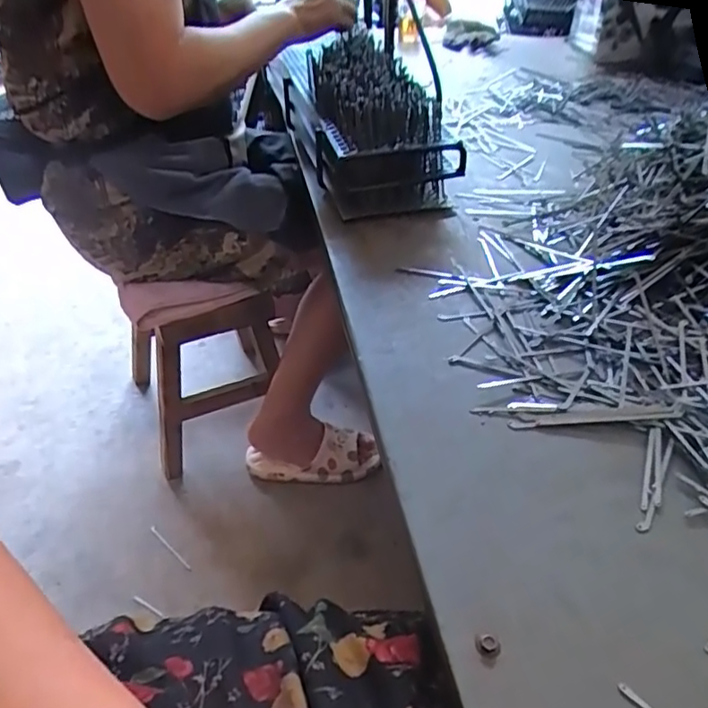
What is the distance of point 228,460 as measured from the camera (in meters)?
1.111

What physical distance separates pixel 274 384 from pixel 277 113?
2.715ft

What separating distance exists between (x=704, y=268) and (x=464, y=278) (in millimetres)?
227

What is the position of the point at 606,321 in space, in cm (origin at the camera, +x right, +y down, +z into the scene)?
(23.5, -3.1, 56.2)

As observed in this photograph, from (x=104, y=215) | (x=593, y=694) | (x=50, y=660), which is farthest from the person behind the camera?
(x=104, y=215)

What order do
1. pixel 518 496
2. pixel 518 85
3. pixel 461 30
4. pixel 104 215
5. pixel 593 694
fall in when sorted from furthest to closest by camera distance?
pixel 461 30 > pixel 518 85 > pixel 104 215 > pixel 518 496 > pixel 593 694

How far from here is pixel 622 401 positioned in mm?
481

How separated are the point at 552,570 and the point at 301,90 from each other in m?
0.819

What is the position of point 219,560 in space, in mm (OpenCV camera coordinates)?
(-212, 325, 948)

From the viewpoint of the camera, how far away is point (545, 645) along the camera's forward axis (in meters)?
0.341

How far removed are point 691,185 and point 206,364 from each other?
0.963m

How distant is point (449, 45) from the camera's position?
132.4 cm

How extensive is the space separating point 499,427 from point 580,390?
0.267 feet

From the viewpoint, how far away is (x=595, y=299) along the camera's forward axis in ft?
1.906

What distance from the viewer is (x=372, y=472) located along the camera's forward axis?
105.9cm

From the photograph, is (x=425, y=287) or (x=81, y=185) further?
(x=81, y=185)

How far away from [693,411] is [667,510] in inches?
3.94

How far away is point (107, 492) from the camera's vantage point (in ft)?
3.334

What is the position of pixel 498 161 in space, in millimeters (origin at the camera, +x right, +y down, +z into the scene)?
(214, -285, 893)

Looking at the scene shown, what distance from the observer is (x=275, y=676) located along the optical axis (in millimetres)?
369

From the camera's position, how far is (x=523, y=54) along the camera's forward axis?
134.6 cm

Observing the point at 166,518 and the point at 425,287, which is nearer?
the point at 425,287

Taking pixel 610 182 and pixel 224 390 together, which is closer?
pixel 610 182
